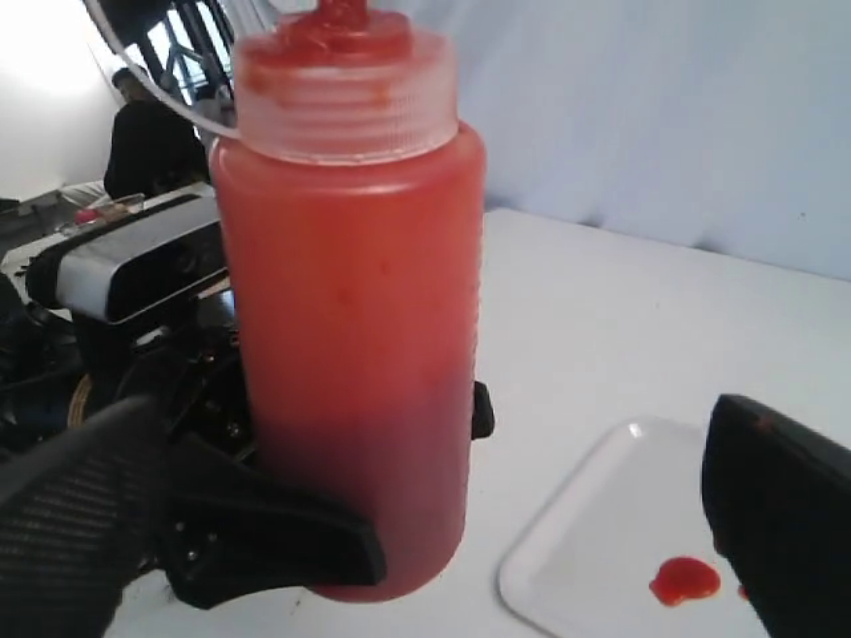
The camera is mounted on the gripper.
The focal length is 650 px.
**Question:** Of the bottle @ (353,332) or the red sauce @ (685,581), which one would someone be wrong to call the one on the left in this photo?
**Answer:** The red sauce

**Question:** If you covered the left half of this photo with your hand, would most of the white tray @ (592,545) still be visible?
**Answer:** Yes

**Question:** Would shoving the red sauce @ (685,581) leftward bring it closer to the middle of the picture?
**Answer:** Yes

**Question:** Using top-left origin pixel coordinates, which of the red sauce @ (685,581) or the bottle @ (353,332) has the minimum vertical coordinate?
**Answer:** The bottle

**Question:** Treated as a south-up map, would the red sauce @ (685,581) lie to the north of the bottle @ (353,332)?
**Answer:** Yes

